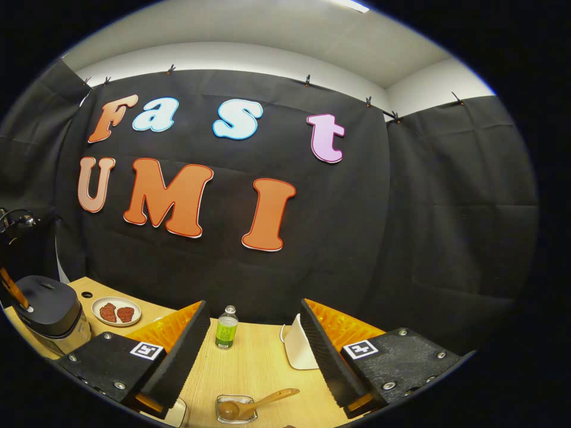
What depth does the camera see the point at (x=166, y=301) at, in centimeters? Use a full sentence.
The distance between the lens and the point at (x=166, y=301) is 61.4 centimetres.

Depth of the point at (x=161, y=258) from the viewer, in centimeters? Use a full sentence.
Relative to the camera, the point at (x=161, y=258) sits at a depth of 61.2 centimetres.

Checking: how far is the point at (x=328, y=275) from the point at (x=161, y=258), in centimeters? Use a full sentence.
The actual distance between the point at (x=328, y=275) and the point at (x=161, y=258) is close to 69.3 centimetres.

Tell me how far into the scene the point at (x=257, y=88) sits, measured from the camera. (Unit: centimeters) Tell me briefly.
The depth of the point at (x=257, y=88) is 72.2 centimetres.

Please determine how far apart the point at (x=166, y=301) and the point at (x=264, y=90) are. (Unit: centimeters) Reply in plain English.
Straight-line distance, the point at (x=166, y=301) to the point at (x=264, y=90): 118.9 centimetres.

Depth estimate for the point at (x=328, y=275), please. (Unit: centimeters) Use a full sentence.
The point at (x=328, y=275) has a depth from the camera of 76.6 centimetres.

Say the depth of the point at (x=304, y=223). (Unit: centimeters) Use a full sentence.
The camera sees the point at (x=304, y=223) at a depth of 74.4 centimetres.

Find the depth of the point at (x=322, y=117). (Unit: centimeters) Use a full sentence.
The distance between the camera and the point at (x=322, y=117) comes out to 80.5 centimetres.

